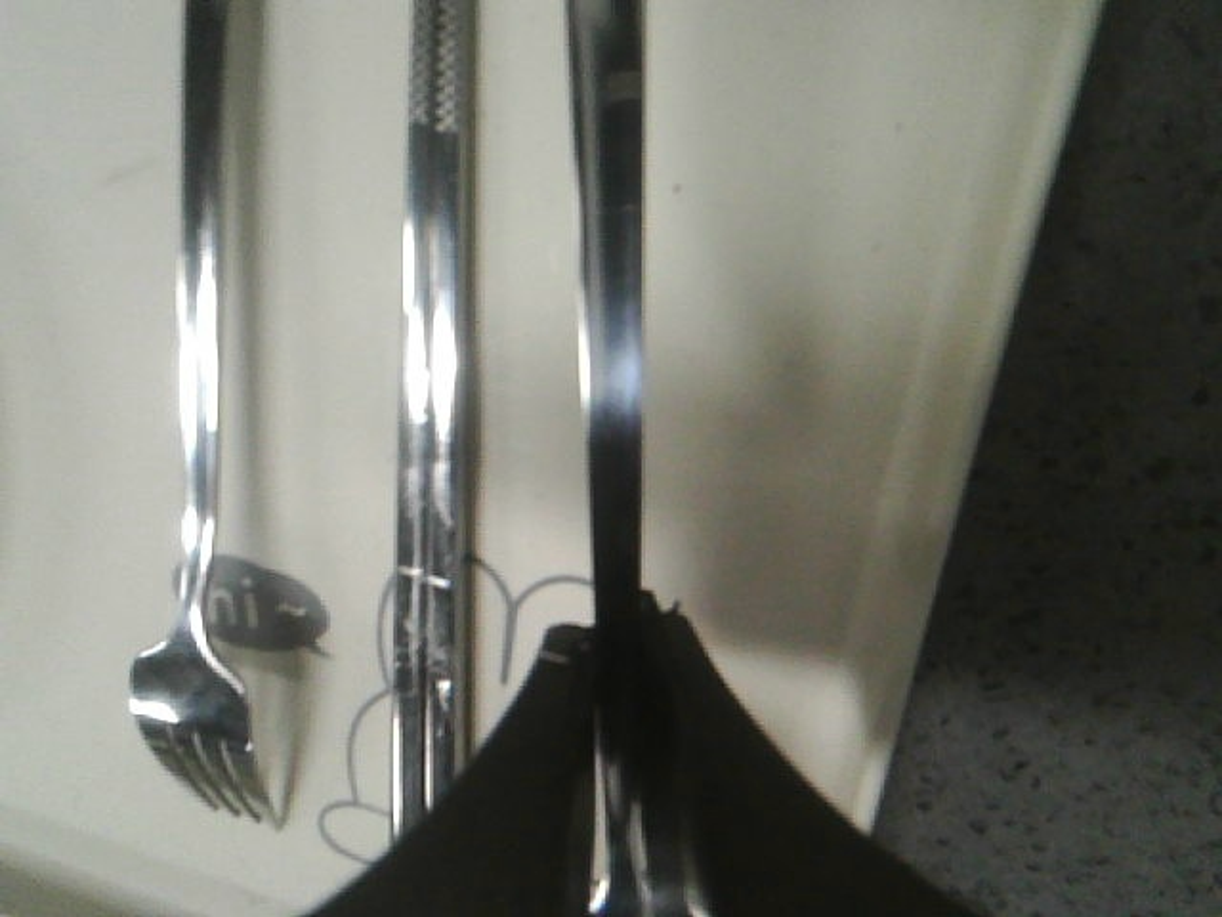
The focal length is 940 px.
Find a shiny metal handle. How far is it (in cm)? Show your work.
Pixel: (434, 386)
Opposite edges: (400, 416), (469, 418)
Span in the image = √((469 - 400)² + (418 - 416)²) = 69 px
True span ≈ 1.2 cm
Depth = focal length × true span / span in the image = 940 × 1.2 / 69 = 16.3 cm
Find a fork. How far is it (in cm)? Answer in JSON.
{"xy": [188, 705], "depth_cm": 16.6}
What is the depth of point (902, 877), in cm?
6.4
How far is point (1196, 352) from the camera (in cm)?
12.3
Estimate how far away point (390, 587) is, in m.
0.167
